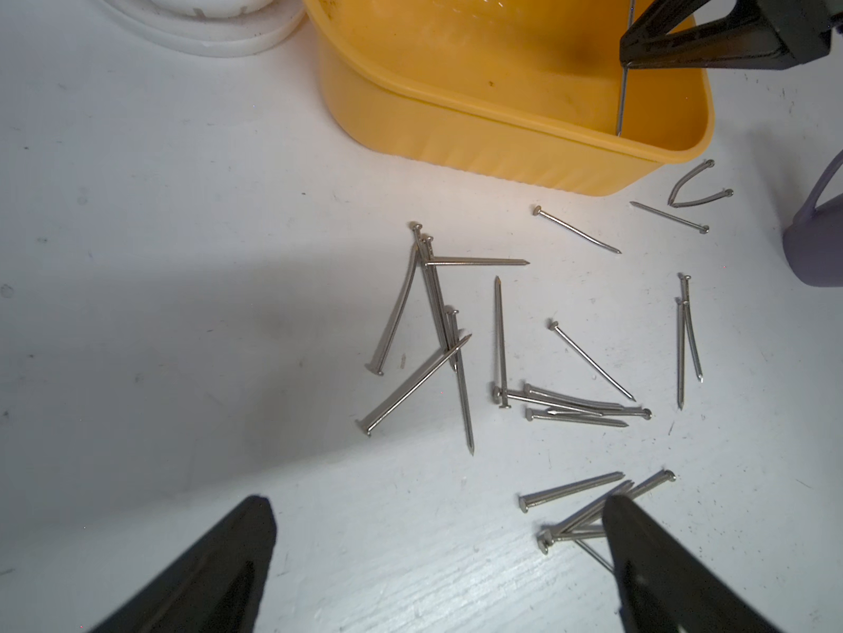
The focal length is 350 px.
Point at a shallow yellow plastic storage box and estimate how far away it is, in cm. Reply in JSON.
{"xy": [480, 86], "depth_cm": 24.8}
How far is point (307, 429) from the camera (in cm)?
16.9
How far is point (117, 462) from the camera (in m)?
0.145
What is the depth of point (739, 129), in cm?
34.6
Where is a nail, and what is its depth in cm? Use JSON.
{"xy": [554, 326], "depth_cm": 22.3}
